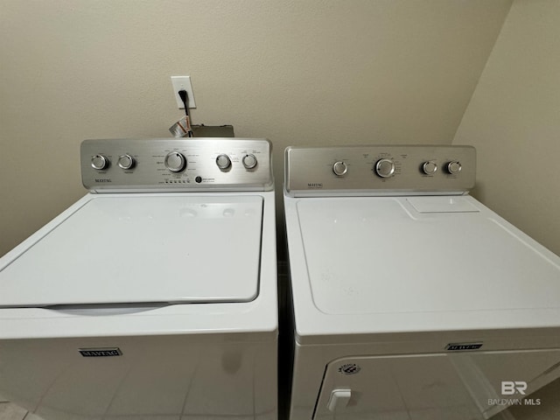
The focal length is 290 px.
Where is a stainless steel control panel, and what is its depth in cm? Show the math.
Pixel: (177, 165)
Edges: (82, 165), (271, 165)
Size in the image = 271 - 82 = 189 px
Real size ≈ 67.8 cm
Depth = focal length * real size / size in the image = 290 * 67.8 / 189 = 104.0 cm
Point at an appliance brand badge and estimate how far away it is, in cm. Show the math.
Pixel: (101, 352)
Edges: (78, 350), (122, 352)
Size in the image = sqrt((122 - 78)^2 + (352 - 350)^2) = 44 px
Real size ≈ 9.3 cm
Depth = focal length * real size / size in the image = 290 * 9.3 / 44 = 61.3 cm
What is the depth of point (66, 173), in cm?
137.7
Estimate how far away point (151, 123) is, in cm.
121.4
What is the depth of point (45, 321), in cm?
60.3
